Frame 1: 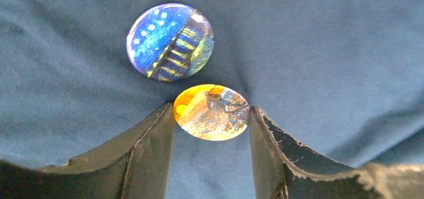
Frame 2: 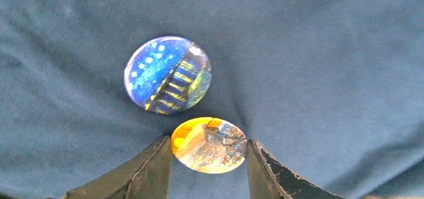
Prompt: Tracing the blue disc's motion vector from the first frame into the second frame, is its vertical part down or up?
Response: down

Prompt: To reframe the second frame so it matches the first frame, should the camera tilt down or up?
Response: down

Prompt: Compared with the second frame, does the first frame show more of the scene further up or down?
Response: down

